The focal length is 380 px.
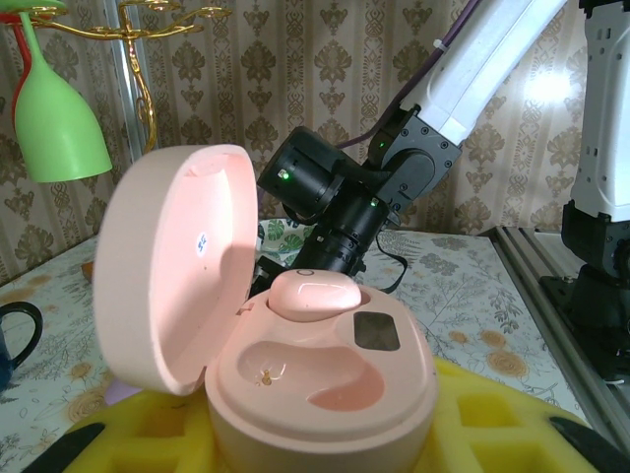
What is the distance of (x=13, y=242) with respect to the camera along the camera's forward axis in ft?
1.830

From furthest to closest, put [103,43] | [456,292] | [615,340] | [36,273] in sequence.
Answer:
[103,43]
[36,273]
[456,292]
[615,340]

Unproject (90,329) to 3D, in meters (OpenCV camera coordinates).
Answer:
(-0.265, 0.107, 0.441)

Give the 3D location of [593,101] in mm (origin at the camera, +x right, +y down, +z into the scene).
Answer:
(262, -129, 362)

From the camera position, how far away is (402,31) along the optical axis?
651mm

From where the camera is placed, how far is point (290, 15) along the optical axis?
26.52 inches

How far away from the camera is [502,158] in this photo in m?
0.695

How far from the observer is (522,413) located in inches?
2.52

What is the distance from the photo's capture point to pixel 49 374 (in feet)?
1.228

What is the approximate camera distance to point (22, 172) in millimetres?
564

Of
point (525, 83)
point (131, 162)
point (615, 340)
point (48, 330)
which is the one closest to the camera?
point (615, 340)

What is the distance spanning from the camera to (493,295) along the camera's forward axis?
51.7 cm

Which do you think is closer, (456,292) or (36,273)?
(456,292)

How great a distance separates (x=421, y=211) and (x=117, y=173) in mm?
611

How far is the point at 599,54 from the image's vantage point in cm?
34.3

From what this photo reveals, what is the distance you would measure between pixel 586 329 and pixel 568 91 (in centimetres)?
42.1

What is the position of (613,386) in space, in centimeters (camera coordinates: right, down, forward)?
(28.6, 14.5, 36.8)

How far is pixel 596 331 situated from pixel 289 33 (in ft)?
2.127

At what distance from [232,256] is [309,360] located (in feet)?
0.125

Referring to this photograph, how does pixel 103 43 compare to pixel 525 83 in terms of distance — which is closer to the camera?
pixel 525 83

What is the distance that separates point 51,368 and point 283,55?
600 mm

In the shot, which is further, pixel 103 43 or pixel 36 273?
pixel 103 43

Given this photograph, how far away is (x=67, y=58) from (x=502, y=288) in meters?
0.768
